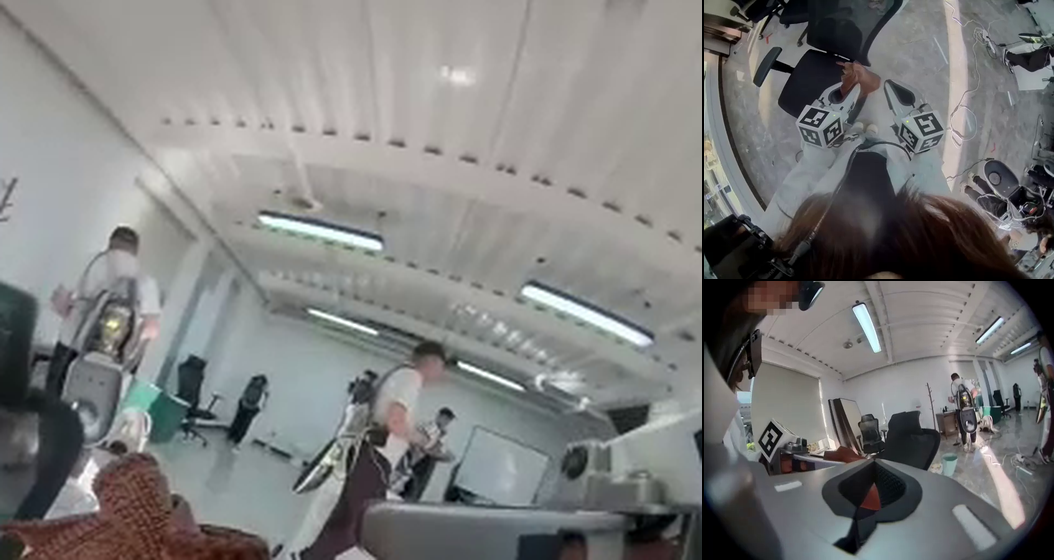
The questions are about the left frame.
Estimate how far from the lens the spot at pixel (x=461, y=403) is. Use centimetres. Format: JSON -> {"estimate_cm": 548.5}
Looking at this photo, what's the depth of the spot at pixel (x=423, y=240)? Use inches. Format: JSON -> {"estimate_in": 158.5}
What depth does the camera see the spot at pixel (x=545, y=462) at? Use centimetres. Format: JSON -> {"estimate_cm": 521.7}
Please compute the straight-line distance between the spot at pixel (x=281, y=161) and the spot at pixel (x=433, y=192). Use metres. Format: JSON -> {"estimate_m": 1.284}
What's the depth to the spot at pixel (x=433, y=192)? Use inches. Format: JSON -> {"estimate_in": 129.7}
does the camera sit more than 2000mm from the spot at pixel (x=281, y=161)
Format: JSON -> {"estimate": true}
